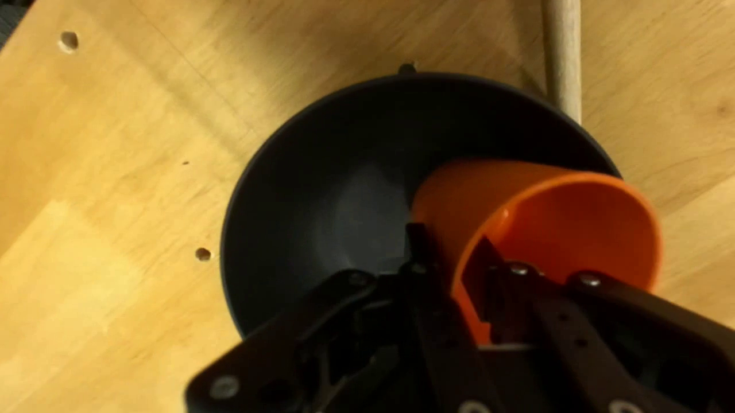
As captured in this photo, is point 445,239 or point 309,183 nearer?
point 445,239

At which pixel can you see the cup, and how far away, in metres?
(580, 224), 0.184 metres

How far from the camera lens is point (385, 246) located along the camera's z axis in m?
0.240

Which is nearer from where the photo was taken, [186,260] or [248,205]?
[248,205]

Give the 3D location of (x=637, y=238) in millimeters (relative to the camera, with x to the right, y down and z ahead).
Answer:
(101, 11, 159)

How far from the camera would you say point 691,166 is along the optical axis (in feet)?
0.689

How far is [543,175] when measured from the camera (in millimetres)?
137

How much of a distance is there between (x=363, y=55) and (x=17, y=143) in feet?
0.668

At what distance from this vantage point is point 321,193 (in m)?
0.224

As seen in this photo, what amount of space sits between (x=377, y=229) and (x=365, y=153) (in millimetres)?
45

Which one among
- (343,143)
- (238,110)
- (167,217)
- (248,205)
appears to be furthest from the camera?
(167,217)

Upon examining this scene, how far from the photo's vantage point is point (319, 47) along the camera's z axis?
0.207 m

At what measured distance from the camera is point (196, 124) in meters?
0.227

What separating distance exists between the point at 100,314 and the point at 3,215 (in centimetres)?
8.3

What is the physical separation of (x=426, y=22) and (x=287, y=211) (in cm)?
11.3

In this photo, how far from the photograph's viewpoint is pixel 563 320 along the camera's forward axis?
0.096 meters

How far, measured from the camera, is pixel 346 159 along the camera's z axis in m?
0.216

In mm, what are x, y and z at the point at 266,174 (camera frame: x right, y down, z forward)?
(-43, -14, 174)

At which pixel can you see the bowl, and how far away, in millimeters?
(298, 183), 204 millimeters
